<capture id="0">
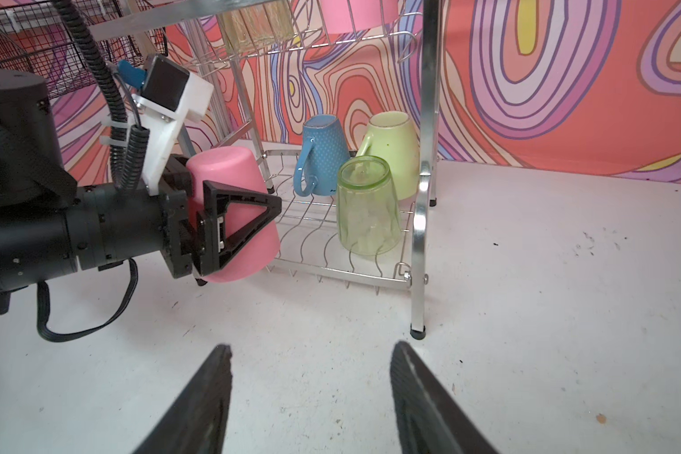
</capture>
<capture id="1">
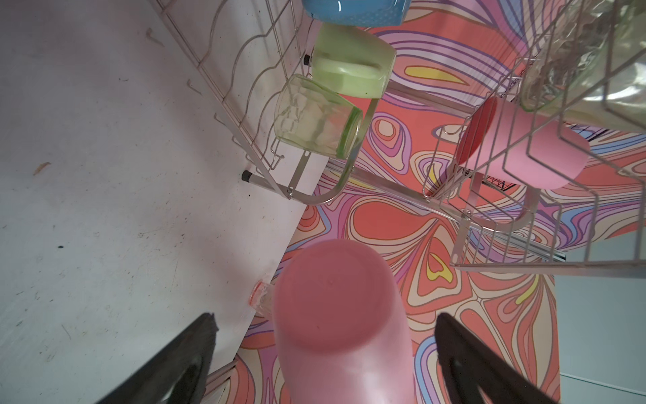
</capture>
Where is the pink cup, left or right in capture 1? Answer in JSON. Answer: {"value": "right"}
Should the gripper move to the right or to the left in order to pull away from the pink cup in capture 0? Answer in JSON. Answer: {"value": "right"}
